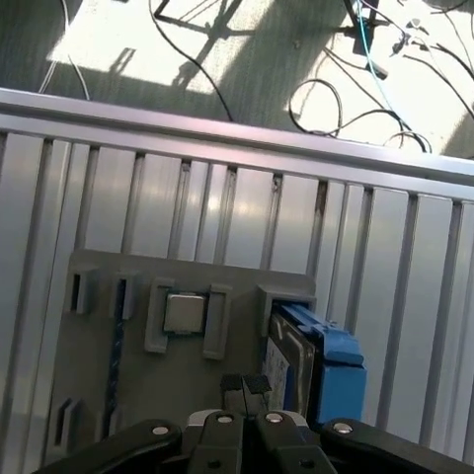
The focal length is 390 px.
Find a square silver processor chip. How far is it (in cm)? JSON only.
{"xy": [185, 310], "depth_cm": 31.6}
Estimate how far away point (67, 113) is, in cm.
33.5
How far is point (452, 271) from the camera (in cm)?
34.1
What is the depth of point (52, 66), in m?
1.188
